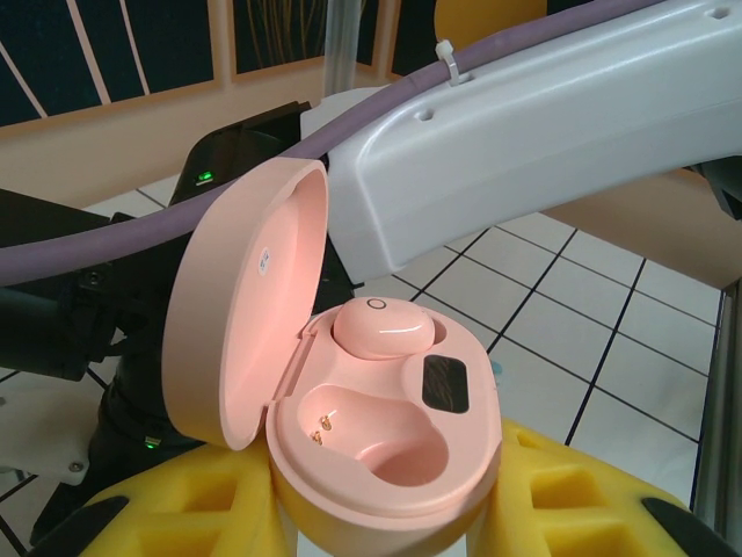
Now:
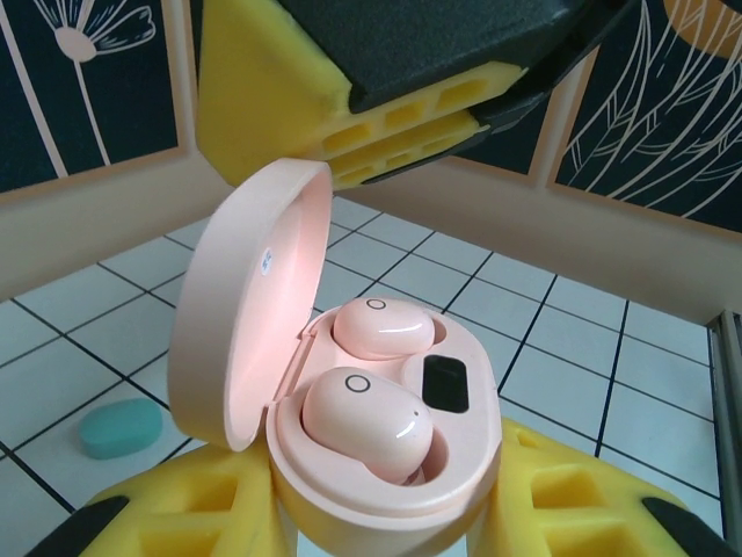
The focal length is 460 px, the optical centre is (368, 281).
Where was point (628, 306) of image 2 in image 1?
[645, 264]
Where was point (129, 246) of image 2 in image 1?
[165, 175]
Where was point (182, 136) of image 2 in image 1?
[218, 70]
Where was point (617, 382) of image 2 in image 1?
[620, 334]
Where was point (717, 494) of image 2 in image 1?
[696, 438]
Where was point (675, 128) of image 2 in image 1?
hidden
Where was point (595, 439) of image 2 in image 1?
[589, 381]
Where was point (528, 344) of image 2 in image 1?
[537, 291]
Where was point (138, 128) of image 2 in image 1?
[176, 59]
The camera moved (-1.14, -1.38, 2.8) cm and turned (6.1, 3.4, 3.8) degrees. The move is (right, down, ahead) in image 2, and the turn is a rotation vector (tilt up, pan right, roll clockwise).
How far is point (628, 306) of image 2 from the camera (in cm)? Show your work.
In image 1: (645, 264)
Lens distortion: small
Without the rotation = (645, 264) rotated by (-6.1, -3.4, -3.8) degrees = (609, 296)
Parallax in x = 609 - 628 = -19 px
Pixels from centre = 609 - 368 = 241 px
Depth = (focal length × move right - pixels from centre × move ahead) / parallax = (460 × (-1.14) - 241 × 2.8) / (-19) = (-524.4 - 674.8) / (-19) = -1199.2 / (-19) = 63.1 cm
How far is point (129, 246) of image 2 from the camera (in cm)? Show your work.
In image 1: (165, 175)
Lens distortion: small
Without the rotation = (165, 175) rotated by (-6.1, -3.4, -3.8) degrees = (130, 238)
Parallax in y = 238 - 246 = -8 px, too small to triangulate
Depth ≈ 62.8 cm
